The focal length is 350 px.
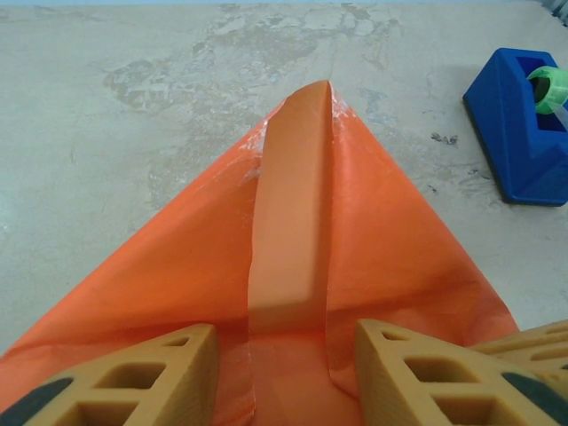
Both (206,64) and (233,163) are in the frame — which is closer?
(233,163)

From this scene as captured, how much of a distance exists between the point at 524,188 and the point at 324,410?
0.311 m

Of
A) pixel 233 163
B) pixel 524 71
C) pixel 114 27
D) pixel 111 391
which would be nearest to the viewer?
pixel 111 391

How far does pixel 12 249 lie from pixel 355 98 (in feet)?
1.130

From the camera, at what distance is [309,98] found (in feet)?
0.277

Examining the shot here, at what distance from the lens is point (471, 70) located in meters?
0.439

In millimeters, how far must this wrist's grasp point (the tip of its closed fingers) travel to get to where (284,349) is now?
5

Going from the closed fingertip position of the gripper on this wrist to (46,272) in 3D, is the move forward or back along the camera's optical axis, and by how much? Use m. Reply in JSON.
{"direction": "forward", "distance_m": 0.152}

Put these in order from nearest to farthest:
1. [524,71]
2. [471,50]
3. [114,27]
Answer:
[524,71] < [114,27] < [471,50]

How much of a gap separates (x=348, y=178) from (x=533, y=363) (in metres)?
0.057

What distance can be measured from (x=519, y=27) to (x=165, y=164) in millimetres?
557

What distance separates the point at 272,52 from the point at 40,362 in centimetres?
40.1

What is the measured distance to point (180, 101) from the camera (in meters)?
0.350

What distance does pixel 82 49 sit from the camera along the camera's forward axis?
0.377 meters

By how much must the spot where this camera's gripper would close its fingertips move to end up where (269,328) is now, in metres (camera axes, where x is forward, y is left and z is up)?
(0.002, 0.004, 0.002)

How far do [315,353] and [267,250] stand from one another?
3.3 centimetres

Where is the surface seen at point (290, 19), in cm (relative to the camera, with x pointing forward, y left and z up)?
(45.3, -1.4, 25.3)

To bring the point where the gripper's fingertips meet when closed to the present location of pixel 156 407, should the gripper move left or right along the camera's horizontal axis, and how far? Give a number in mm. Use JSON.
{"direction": "left", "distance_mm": 21}

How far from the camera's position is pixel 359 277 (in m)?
0.093

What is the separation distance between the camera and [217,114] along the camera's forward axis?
34.7 centimetres

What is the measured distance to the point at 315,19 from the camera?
1.514ft

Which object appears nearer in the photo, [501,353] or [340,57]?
[501,353]

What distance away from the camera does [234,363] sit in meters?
0.097

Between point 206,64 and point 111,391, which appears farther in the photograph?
point 206,64

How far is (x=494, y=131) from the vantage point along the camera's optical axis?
0.346 meters

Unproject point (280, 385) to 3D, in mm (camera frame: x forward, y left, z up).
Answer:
(96, 0, -49)

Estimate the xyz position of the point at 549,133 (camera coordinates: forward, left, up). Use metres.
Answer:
(0.306, -0.241, 0.069)
